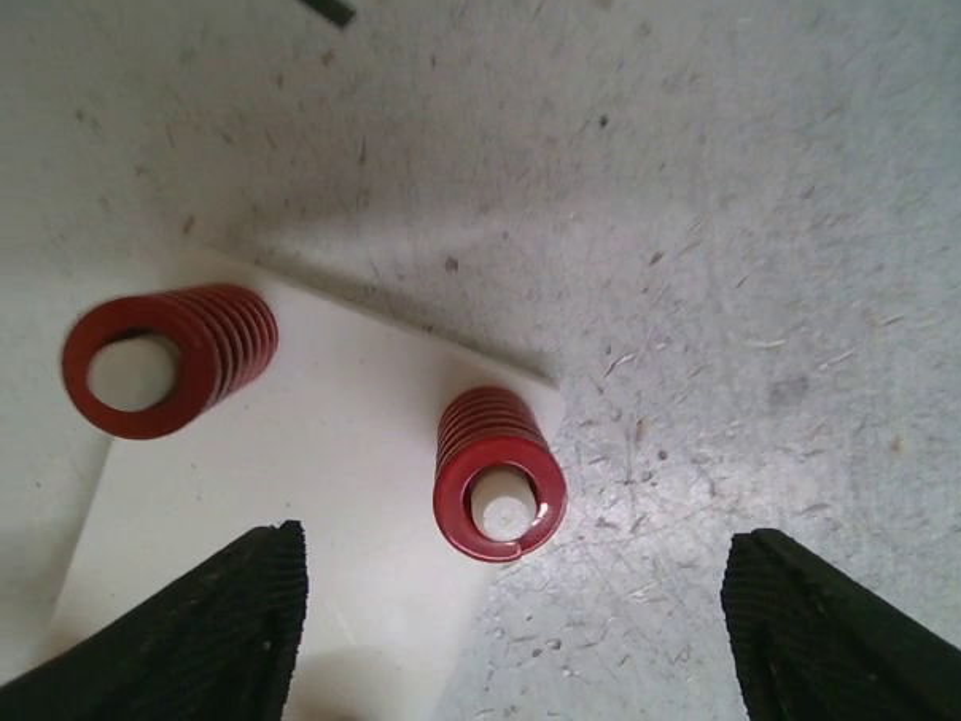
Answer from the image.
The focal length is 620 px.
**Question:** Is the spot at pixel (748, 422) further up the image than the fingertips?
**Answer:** yes

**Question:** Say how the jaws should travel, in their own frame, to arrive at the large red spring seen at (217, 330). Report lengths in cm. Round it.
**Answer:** 7 cm to the left, 2 cm up, 5 cm forward

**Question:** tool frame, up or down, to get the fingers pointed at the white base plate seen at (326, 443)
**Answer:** down

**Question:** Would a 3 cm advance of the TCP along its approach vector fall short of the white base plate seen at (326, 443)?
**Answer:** yes

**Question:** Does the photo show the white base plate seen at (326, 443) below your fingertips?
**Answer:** no

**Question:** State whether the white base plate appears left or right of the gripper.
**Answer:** left

